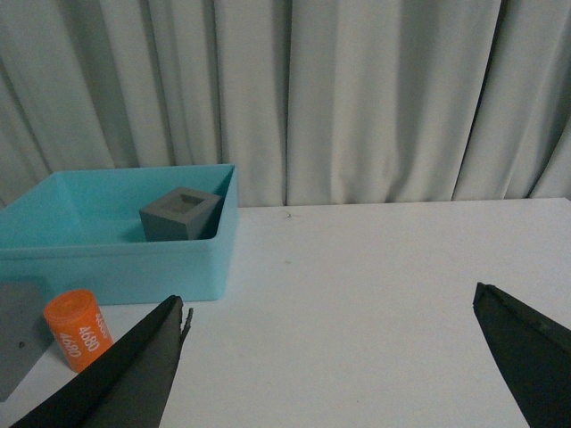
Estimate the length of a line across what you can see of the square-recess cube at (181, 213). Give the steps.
True size ≈ 10.8 cm
Edge pixels: (140, 215), (215, 212)
Size in pixels = √((215 - 140)² + (215 - 212)²) = 75 px
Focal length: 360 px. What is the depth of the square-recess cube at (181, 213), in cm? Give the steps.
Depth = focal length × true size / size in pixels = 360 × 10.8 / 75 = 51.8 cm
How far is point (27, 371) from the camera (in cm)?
38.4
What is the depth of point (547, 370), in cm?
7.6
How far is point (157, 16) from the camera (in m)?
0.51
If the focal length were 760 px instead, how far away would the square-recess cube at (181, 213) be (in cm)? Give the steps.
Depth = focal length × true size / size in pixels = 760 × 10.8 / 75 = 109.4 cm
